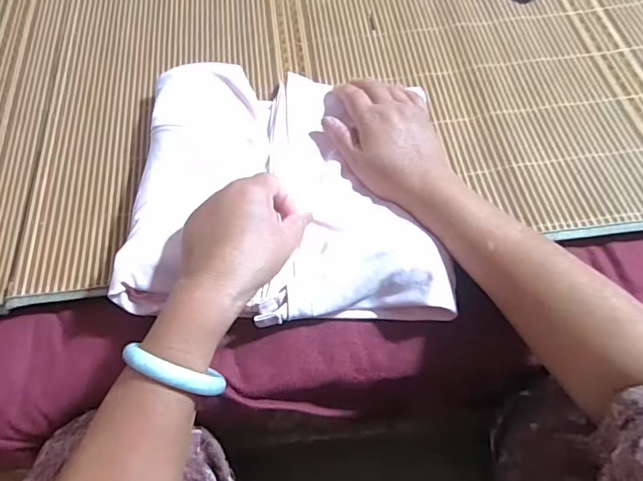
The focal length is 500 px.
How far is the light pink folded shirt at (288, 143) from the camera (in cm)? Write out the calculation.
Opposite edges: (109, 279), (456, 279)
Real span ≈ 33.0 cm
Span in the image = 456 − 109 = 347 px
Distance from the camera = focal length × real span ÷ span in the image = 500 × 33.0 ÷ 347 = 47.6 cm
